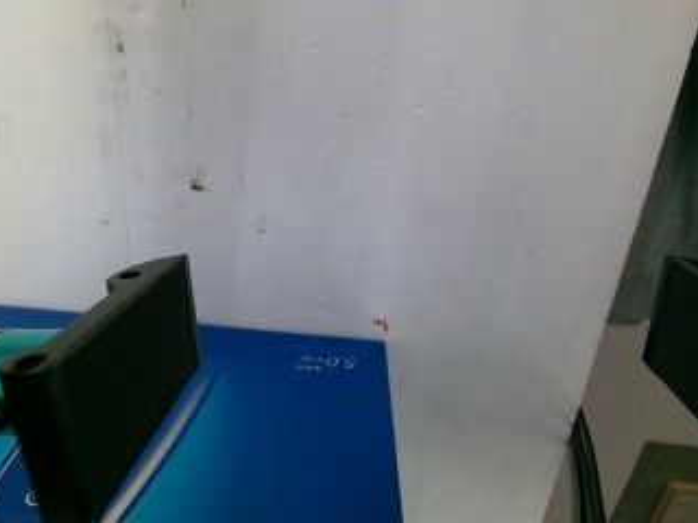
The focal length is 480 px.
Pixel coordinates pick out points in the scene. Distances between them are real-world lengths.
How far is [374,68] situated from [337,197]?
0.071m

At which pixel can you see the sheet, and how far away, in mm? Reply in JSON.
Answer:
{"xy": [354, 164], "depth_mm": 262}

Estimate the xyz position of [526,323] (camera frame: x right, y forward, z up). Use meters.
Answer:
(0.114, 0.297, -0.040)

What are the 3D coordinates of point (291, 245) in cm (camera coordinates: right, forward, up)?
(-3.3, 27.9, 1.0)

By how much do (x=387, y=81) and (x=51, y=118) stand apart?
0.578ft

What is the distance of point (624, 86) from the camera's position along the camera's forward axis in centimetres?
24.5

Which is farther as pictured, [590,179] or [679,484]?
[679,484]

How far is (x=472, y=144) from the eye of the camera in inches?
10.13

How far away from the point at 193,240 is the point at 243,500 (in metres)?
0.150

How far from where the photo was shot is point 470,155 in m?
0.259

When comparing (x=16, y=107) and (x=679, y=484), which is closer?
(x=16, y=107)

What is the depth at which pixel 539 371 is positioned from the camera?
1.014 feet

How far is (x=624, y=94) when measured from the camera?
0.246m

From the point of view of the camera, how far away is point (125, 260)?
28.4 centimetres

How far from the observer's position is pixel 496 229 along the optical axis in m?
0.274

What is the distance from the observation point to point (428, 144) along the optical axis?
0.258 metres

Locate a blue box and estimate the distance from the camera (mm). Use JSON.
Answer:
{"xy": [278, 434], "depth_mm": 215}

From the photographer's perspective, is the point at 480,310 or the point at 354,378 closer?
the point at 354,378

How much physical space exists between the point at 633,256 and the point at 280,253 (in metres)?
0.282
